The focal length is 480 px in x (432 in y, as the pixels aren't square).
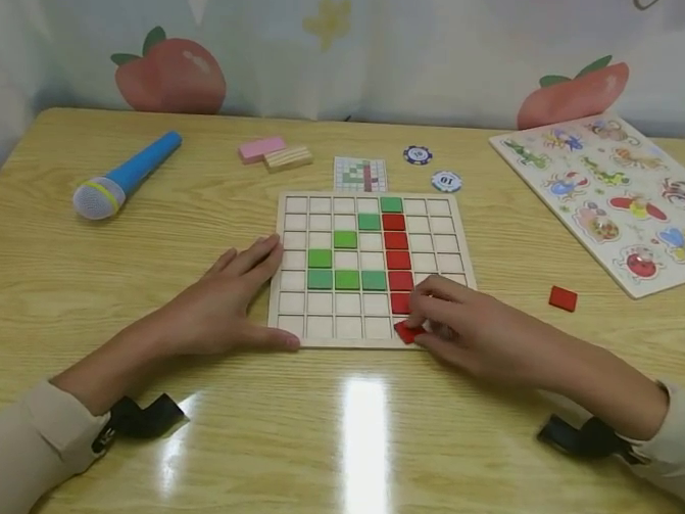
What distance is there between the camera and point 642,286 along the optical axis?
0.55 meters

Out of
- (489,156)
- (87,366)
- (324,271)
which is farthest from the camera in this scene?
(489,156)

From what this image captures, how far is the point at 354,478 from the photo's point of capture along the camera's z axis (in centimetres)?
41.5

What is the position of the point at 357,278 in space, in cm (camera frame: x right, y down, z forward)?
(1.6, 2.5, 52.5)

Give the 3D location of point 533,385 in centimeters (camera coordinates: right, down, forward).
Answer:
(15.3, 11.4, 40.4)

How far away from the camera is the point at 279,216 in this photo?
0.56m

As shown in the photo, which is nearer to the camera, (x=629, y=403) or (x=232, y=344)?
(x=629, y=403)

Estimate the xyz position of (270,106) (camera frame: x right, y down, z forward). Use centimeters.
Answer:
(-10.5, -24.3, 66.7)

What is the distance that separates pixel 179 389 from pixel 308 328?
13.6 centimetres

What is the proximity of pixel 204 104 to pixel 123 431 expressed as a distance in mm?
515

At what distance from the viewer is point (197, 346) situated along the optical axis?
1.352 feet

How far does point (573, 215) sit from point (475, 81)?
0.774 feet

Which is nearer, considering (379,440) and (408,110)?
(379,440)

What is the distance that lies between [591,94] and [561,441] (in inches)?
20.72

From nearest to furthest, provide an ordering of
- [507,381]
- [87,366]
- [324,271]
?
[87,366]
[507,381]
[324,271]

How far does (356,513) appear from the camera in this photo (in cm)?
40.1

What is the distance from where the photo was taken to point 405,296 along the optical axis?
515 mm

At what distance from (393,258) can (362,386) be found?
16.1cm

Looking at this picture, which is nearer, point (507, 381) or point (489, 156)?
point (507, 381)

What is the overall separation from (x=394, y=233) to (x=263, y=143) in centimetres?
23.3

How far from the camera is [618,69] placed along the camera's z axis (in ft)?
2.14

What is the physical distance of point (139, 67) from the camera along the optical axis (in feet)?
2.04

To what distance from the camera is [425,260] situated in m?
0.54
